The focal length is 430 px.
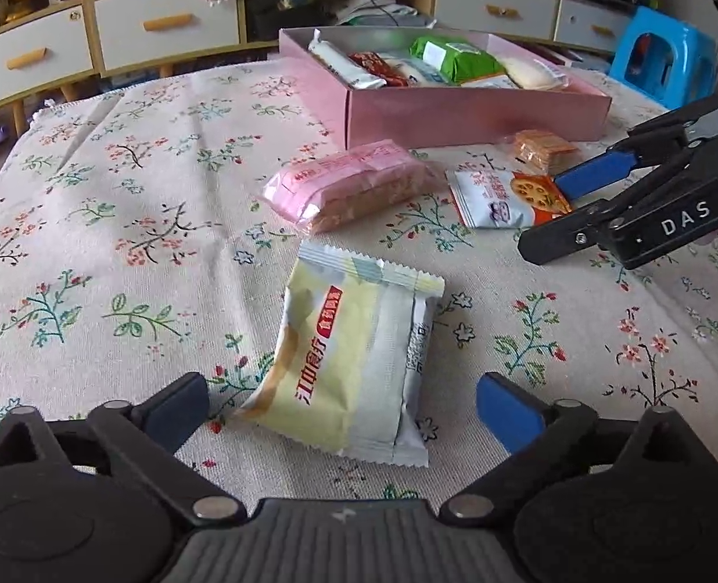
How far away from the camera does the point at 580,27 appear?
1.176m

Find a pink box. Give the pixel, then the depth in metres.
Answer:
[473,115], 0.276 metres

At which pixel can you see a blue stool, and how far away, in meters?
(665, 54), 1.209 meters

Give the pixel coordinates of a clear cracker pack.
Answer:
(543,150)

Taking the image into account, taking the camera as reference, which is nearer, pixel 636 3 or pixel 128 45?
pixel 128 45

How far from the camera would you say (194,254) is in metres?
0.197

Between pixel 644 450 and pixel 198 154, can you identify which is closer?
pixel 644 450

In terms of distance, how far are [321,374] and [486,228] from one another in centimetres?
12.6

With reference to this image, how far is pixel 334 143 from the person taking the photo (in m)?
0.279

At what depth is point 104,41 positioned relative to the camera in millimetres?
802

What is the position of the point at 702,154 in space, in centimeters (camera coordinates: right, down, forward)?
(14.9, -5.7, 13.5)

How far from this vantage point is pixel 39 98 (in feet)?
2.827

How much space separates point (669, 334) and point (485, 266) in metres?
0.103

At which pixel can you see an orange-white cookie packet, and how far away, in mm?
[508,197], 227 mm

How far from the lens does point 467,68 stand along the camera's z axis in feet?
1.102

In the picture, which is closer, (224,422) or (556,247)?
(224,422)

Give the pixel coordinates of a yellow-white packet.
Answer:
(357, 356)

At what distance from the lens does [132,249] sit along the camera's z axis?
197 millimetres

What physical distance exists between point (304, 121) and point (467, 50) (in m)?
0.166

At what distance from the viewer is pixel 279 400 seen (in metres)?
0.140

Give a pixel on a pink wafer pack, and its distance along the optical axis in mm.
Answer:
(351, 185), 204 mm

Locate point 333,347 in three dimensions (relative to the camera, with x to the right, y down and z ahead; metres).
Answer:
(-0.009, 0.020, 0.156)

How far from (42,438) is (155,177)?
0.216m
